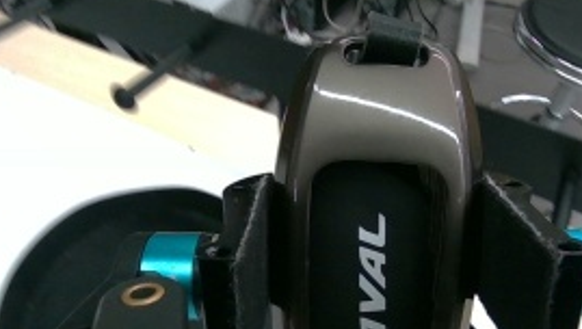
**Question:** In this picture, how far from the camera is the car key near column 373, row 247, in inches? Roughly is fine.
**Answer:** 3 inches

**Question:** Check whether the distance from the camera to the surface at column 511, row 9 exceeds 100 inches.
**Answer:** no

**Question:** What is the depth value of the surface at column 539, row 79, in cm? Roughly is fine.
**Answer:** 151 centimetres

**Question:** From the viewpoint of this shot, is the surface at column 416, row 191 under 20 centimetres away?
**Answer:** yes

